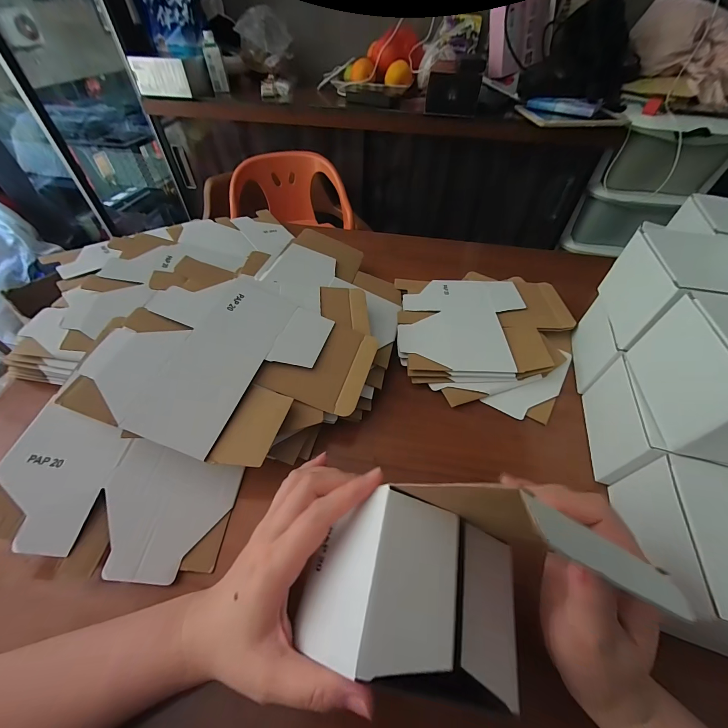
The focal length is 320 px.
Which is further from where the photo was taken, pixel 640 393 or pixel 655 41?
pixel 655 41

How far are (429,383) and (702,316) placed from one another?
0.809 ft

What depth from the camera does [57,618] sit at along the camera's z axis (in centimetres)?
26.0

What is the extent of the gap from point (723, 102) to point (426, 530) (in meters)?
1.399

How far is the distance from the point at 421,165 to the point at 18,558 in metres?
1.213

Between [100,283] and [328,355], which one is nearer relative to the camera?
[328,355]

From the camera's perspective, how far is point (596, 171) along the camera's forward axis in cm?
95.1

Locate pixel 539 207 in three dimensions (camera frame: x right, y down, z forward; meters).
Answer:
(0.585, -0.522, 1.050)

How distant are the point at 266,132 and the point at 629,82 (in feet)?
3.515

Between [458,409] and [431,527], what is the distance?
0.207 m

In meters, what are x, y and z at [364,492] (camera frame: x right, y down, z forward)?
(0.000, 0.083, 0.204)

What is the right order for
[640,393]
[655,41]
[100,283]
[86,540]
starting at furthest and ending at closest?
[655,41] > [100,283] > [640,393] > [86,540]

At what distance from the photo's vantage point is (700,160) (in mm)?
881

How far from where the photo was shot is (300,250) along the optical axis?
0.489m

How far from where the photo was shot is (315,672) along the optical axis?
0.556 ft

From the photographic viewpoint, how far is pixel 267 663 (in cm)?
17.7

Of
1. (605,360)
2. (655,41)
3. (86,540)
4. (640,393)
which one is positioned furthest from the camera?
(655,41)

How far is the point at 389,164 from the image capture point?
3.391ft

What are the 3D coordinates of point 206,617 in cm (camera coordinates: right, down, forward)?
(-10.5, 16.8, 20.9)

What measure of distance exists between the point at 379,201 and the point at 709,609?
1.188m

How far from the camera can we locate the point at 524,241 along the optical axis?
1127mm

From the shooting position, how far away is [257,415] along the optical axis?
0.308m
